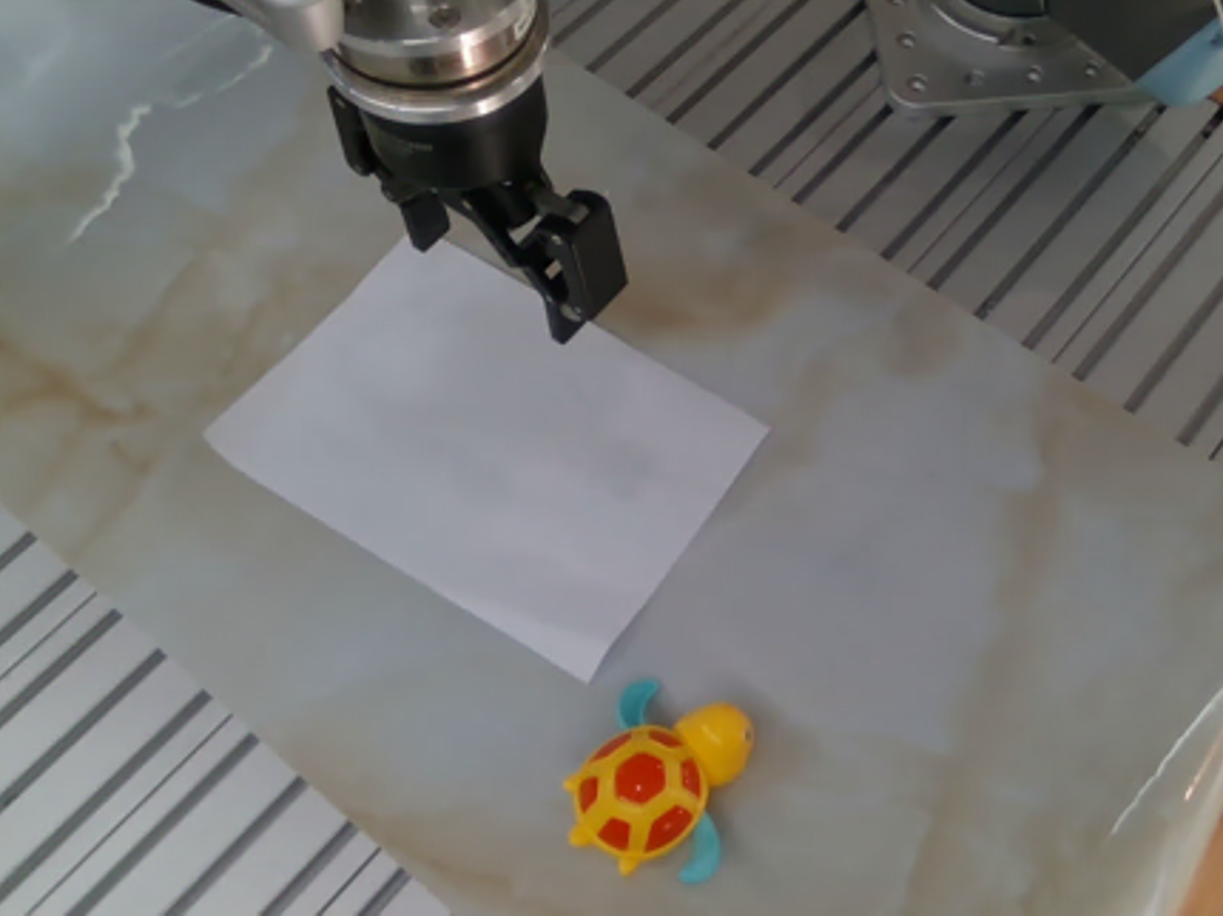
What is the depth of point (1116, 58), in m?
0.914
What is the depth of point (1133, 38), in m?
0.886
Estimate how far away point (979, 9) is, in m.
0.998
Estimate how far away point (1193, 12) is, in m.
0.848
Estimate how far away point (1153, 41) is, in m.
0.876
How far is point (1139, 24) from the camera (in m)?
0.874
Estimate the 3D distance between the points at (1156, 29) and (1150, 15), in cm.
1.2
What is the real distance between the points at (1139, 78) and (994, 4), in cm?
13.8
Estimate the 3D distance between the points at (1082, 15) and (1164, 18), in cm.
7.0
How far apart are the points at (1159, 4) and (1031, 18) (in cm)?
15.6
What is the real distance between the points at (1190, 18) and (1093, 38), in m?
0.081
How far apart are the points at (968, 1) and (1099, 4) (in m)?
0.132
